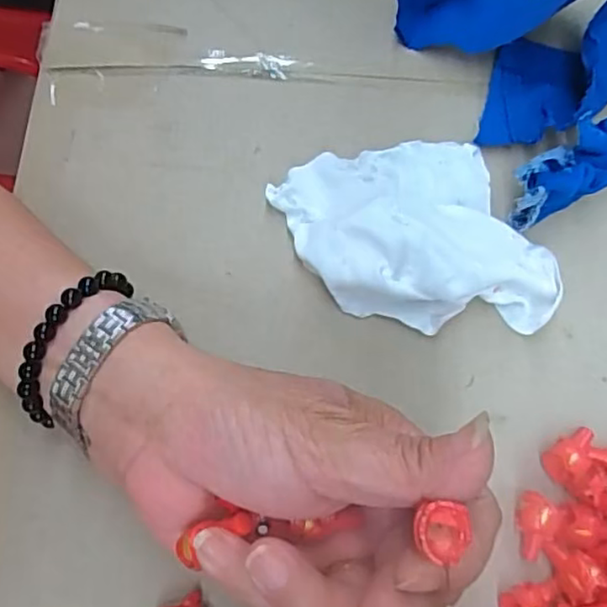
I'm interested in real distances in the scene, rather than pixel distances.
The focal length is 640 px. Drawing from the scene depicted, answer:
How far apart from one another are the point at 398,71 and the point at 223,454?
0.770ft

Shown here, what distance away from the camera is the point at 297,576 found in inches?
7.60

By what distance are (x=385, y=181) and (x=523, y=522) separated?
157 mm

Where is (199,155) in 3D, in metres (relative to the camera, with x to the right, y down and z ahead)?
(-0.054, -0.076, 0.315)

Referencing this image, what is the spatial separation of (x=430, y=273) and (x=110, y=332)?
13.7 centimetres

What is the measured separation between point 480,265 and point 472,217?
0.097ft

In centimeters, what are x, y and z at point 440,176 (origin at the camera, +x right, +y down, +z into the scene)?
(6.6, -6.4, 31.5)

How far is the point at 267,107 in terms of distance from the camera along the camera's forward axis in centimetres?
32.5

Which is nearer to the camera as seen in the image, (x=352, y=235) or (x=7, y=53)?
(x=352, y=235)

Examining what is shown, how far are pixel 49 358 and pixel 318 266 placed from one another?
11.9 cm

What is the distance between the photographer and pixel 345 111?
32.9 centimetres

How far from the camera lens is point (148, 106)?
0.323 metres

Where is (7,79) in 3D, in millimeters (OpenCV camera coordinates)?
(-556, -421, 1128)

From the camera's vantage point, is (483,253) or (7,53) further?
(7,53)

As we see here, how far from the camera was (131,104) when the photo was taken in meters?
0.326

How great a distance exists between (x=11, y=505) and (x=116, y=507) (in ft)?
0.149

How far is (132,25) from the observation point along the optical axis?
33.9cm

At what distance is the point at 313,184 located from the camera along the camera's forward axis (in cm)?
30.2

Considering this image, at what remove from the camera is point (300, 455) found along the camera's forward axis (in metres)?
0.195

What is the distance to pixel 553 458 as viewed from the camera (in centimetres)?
28.0
